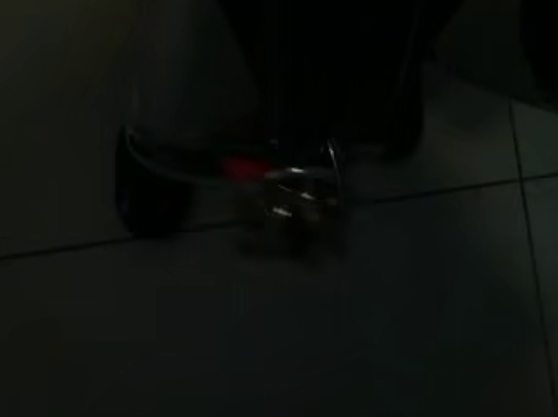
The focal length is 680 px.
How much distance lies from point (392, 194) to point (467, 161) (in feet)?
0.306

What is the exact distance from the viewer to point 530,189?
70.8 centimetres

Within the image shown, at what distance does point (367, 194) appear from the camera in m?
0.641

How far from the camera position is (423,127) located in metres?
0.676

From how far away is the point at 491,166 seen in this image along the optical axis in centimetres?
69.6

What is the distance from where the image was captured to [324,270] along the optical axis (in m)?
0.625

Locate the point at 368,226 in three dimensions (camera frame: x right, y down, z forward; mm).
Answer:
(84, 17, 638)

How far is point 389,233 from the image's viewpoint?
64.5cm

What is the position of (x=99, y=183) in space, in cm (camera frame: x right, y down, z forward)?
(-15.8, -2.1, 58.9)

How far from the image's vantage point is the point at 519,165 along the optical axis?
2.313 feet

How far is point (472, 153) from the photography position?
27.05 inches

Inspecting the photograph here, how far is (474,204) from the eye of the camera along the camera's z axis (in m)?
0.684

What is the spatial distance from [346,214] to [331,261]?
0.049 meters

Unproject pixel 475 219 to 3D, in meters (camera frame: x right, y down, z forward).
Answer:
(0.198, 0.011, 0.684)
